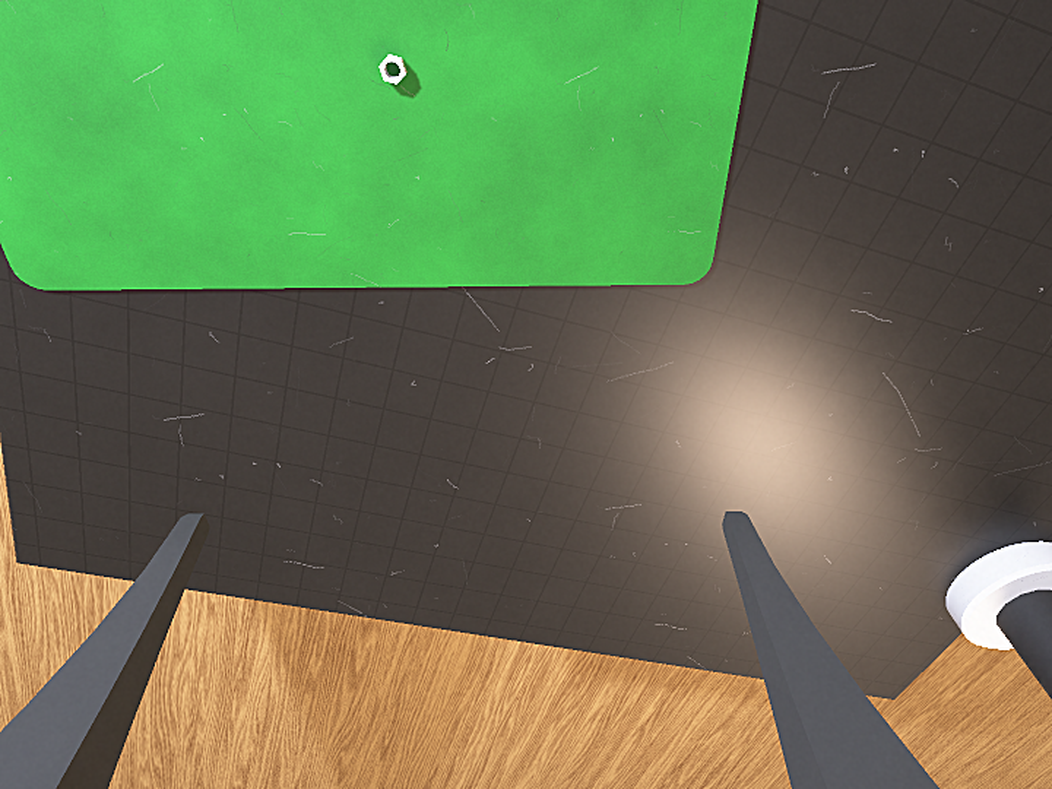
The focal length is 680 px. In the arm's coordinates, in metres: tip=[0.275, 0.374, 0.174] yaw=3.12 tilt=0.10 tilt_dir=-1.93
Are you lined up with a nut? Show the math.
Nut: at (385, 72)
Where the gripper would land: (478, 190)
Gap right in the picture ≈ -0.037 m
Gap up in the picture ≈ 0.050 m
Picture right, in the arm's axes = (cos(yaw), sin(yaw)) = (cos(3.12), sin(3.12)) = (-1.000, 0.022)
Picture up, in the arm's axes = (-sin(yaw), cos(yaw)) = (-0.022, -1.000)
Move = gap right * picture right + gap up * picture up = -0.037 * (-1.000, 0.022) + 0.050 * (-0.022, -1.000) = (0.036, -0.051) m
Target = tip + move = (0.275, 0.374) + (0.036, -0.051) = (0.311, 0.323) m
Length of the move = sqrt(0.036^2 + (-0.051)^2) = 0.062 m
Lined up (within 0.02 m)? 0.062 >= 0.02, so no
